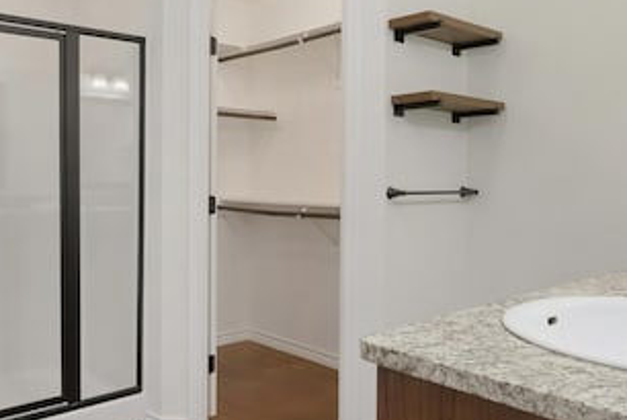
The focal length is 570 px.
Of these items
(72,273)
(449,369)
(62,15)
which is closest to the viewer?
(449,369)

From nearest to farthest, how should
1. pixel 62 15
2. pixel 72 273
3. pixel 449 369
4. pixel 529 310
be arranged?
pixel 449 369
pixel 529 310
pixel 72 273
pixel 62 15

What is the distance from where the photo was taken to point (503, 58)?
2877 mm

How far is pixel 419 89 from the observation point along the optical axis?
2.75m

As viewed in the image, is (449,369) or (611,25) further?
(611,25)

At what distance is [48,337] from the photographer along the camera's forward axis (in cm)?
241

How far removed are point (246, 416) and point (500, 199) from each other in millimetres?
1621

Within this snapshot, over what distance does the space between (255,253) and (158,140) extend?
165 cm

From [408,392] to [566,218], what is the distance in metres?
2.09

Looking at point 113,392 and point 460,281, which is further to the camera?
point 460,281

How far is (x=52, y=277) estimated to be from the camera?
7.96 feet

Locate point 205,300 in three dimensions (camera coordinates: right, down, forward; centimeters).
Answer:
(-51, 42, 262)

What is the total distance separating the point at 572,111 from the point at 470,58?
1.81 feet

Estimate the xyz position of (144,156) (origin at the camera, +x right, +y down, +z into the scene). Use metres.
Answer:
(-0.82, -0.26, 2.62)

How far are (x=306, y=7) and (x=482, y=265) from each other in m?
1.94

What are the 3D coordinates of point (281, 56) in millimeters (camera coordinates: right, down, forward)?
(-241, -1057, 3896)

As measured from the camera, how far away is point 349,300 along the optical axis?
2603mm

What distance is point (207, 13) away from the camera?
2.51 meters

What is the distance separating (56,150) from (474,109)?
1922mm

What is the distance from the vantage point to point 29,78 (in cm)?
229

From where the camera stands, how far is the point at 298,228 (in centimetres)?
384

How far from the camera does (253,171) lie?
406cm

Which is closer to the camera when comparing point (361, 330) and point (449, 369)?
point (449, 369)
